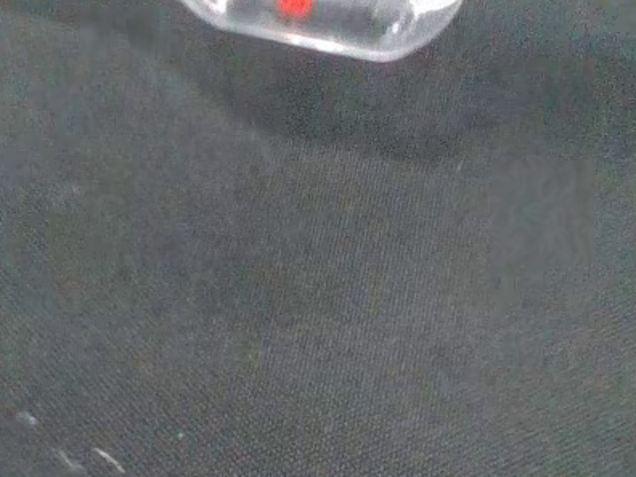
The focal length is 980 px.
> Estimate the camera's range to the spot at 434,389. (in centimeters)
It's 16.6 cm away.
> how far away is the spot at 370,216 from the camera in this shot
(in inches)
Depth: 7.2 in.
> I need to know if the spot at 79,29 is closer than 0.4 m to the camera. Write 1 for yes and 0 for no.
1
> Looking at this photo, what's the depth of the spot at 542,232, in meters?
Roughly 0.182 m.
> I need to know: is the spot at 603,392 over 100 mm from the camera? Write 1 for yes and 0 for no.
1
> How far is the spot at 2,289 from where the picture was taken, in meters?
It's about 0.172 m away.
